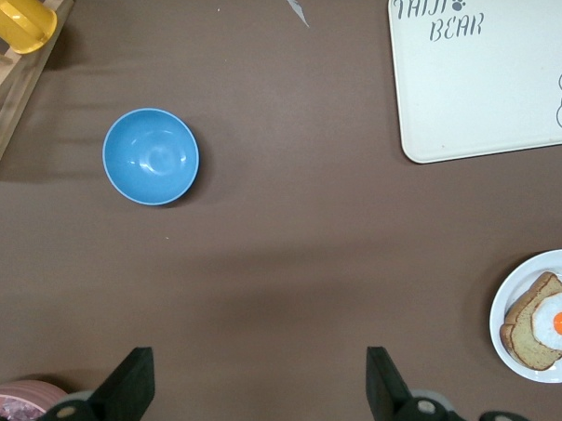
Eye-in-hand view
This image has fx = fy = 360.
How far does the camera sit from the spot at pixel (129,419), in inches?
5.0 in

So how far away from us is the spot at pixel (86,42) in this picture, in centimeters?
54.6 cm

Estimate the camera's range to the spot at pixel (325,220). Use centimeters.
57.1 cm

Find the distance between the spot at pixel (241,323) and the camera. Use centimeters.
58.5 cm

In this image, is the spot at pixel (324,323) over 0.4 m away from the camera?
yes

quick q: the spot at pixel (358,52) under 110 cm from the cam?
yes

